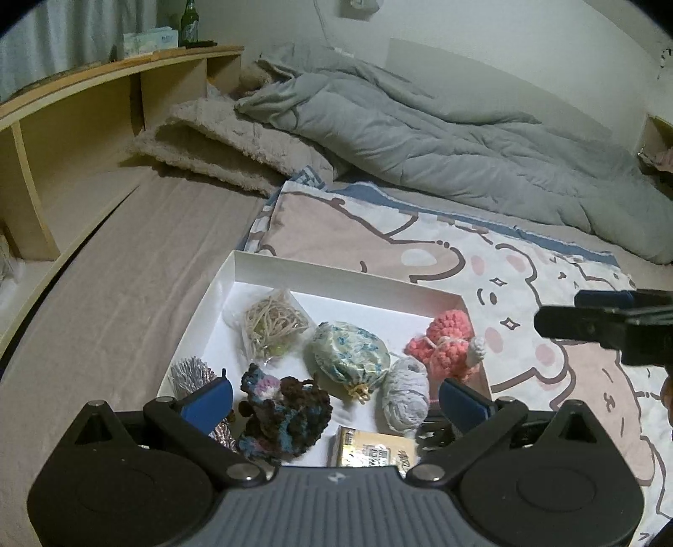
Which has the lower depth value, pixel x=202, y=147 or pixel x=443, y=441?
Pixel x=443, y=441 is closest.
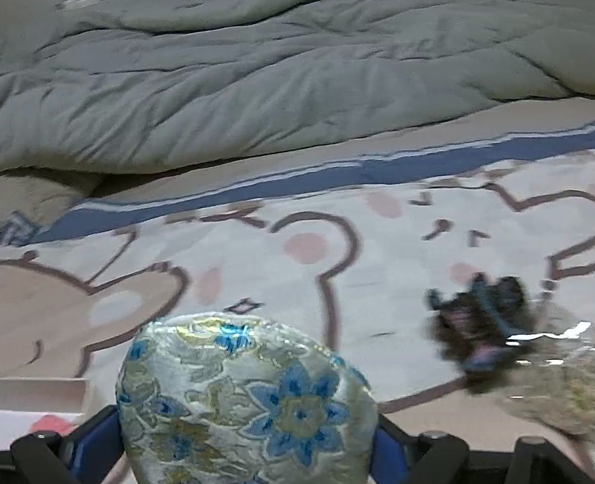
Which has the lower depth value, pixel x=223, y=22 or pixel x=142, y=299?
Pixel x=142, y=299 is closest.
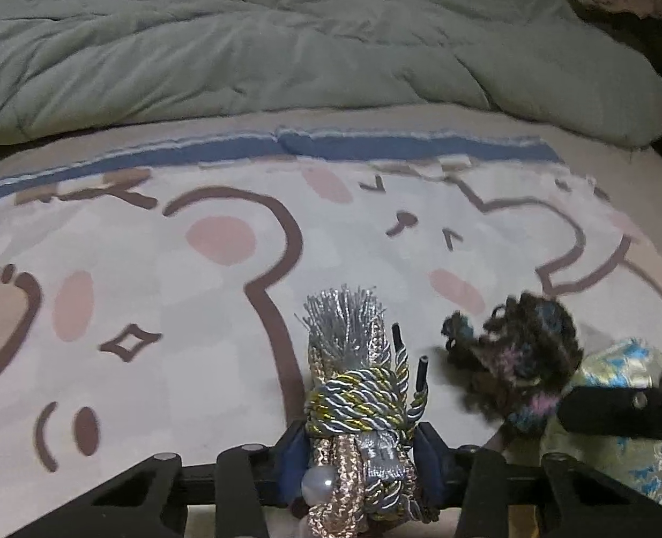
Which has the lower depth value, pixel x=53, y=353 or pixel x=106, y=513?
Pixel x=106, y=513 is closest.
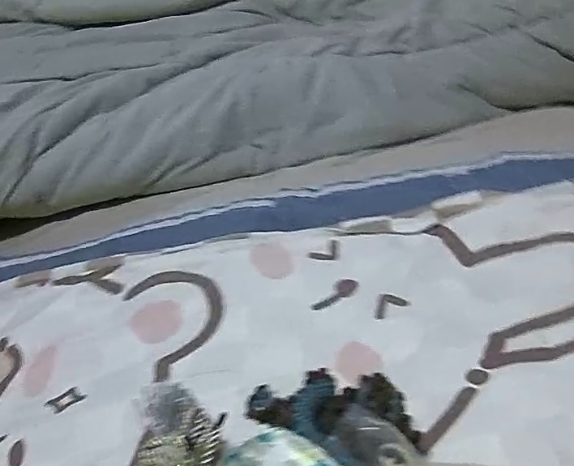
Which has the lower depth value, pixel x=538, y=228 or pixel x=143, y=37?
Pixel x=538, y=228 is closest.
